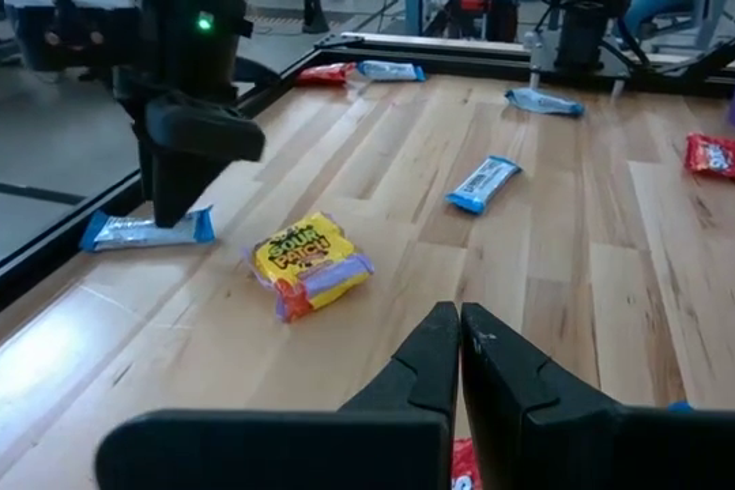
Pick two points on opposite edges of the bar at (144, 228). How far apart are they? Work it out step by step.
Physical size ≈ 9.0 cm
Edge pixels: (84, 232), (212, 225)
Size in pixels = √((212 - 84)² + (232 - 225)²) = 128 px
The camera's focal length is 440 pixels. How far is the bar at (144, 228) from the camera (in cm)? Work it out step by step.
Distance from the camera = focal length · physical size / size in pixels = 440 · 9.0 / 128 = 30.9 cm
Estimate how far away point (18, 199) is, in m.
1.946
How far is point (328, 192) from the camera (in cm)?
38.4
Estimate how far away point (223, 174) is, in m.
0.405
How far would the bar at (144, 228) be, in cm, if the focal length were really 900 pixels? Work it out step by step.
Distance from the camera = focal length · physical size / size in pixels = 900 · 9.0 / 128 = 63.3 cm
